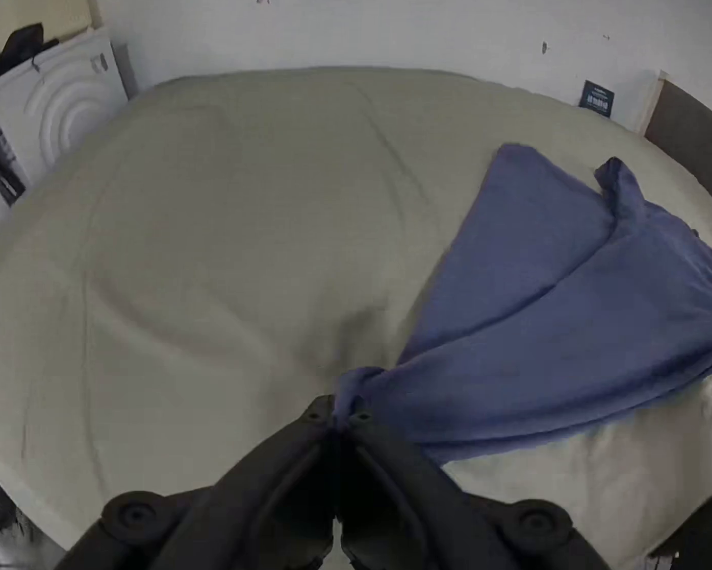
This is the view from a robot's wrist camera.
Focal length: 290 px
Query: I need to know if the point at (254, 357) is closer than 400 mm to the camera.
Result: Yes.
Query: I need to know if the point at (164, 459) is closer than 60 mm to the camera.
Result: No.
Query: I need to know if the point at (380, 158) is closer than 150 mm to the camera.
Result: No.
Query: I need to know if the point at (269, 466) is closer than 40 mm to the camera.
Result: No.
